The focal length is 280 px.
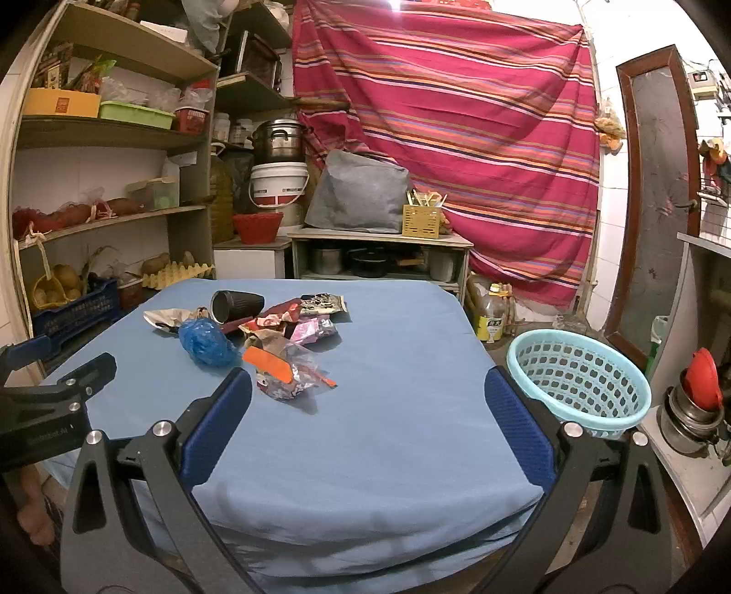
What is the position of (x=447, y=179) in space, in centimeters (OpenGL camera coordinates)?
(42.9, 58.3, -135.3)

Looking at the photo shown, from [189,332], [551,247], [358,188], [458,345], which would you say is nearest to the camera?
[189,332]

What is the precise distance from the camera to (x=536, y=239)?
138.5cm

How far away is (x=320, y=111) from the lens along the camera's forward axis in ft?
4.354

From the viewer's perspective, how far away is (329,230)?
126.3cm

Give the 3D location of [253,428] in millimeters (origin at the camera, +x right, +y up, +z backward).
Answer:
(-113, -139, -245)

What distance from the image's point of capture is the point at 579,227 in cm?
131.6

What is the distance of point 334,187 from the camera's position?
1.190 m

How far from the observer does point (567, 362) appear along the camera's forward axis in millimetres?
399

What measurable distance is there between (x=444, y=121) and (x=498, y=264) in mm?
838

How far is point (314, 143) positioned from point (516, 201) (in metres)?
1.164

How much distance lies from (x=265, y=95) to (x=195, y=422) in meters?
1.514

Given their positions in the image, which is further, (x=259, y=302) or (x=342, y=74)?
(x=342, y=74)

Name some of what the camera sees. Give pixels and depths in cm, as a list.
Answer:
- light blue basket (578, 379): 38.5 cm

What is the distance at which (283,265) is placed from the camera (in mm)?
1169

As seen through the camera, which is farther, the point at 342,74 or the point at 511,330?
the point at 511,330

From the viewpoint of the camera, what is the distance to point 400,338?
43.6cm

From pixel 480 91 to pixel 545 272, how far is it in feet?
3.602
